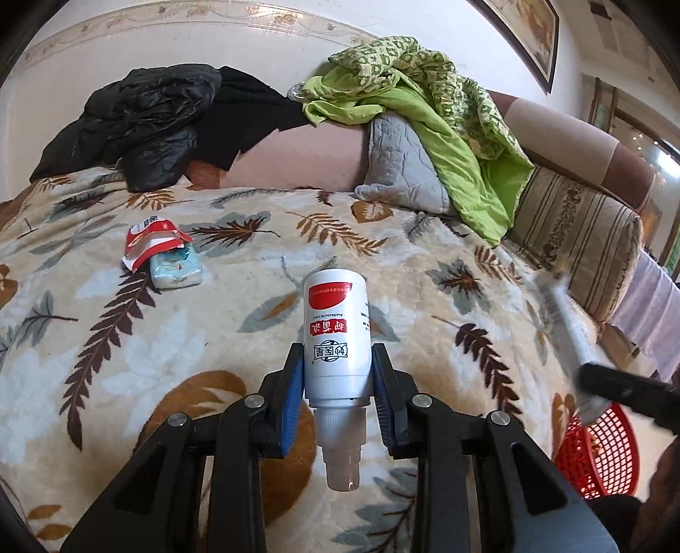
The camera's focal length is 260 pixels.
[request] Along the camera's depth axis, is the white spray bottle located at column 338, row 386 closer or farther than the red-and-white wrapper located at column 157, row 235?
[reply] closer
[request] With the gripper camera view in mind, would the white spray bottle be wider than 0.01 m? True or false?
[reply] true
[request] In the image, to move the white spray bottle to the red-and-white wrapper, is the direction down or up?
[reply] up
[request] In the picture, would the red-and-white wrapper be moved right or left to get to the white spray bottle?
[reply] right
